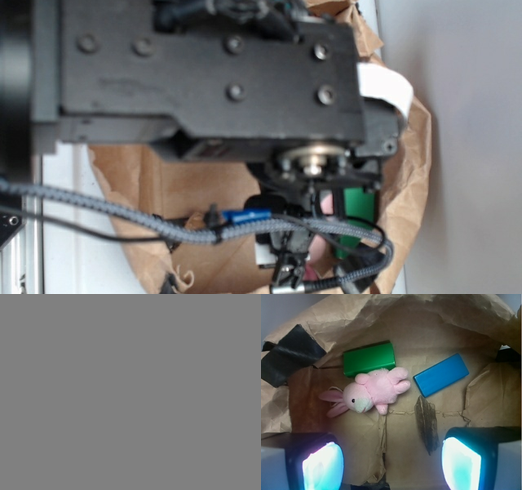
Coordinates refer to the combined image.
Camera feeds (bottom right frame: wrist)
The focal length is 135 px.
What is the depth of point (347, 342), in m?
0.149
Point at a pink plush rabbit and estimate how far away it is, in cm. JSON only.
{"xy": [369, 392], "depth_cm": 14.8}
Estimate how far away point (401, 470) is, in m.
0.174
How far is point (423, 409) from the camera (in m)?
0.163
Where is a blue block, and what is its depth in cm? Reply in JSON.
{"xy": [440, 374], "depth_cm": 16.0}
